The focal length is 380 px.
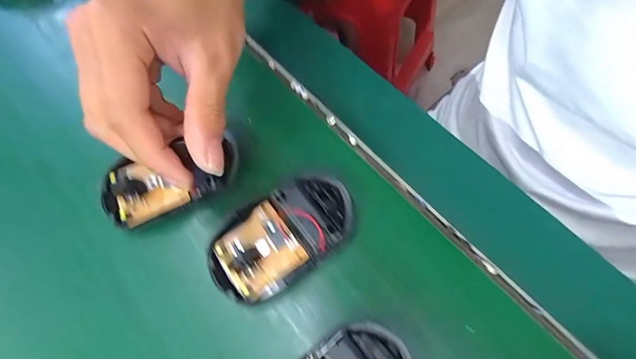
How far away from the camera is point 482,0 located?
1.262 meters

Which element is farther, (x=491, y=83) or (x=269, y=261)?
(x=491, y=83)

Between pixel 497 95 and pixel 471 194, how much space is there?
0.121 meters

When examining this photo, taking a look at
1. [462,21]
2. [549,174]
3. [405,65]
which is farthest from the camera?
[462,21]

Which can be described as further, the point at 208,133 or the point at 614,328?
the point at 614,328

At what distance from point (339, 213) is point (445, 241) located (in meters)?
0.072

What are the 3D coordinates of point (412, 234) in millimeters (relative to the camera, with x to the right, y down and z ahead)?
(62, 37, 252)

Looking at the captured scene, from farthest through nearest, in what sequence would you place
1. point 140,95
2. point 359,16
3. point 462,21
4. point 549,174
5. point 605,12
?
point 462,21 → point 359,16 → point 549,174 → point 605,12 → point 140,95

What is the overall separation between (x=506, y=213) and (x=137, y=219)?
25.4 cm

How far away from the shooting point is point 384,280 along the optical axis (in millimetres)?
242

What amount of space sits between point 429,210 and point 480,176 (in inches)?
2.00

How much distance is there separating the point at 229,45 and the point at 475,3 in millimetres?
1322

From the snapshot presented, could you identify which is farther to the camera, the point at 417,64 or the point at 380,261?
the point at 417,64

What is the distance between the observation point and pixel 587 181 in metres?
0.293

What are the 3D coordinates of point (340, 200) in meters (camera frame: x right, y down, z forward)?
(0.015, 0.013, 0.247)

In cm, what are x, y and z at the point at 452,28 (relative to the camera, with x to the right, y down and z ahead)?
(44.8, -50.3, 127.1)

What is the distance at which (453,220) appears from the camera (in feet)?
0.906

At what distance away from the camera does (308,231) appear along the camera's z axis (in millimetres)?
239

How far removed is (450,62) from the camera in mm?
1248

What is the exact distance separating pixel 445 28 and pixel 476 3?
0.424 ft

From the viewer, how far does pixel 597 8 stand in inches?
8.15

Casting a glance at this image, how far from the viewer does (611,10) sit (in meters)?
0.203

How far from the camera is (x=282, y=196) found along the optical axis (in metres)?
0.250
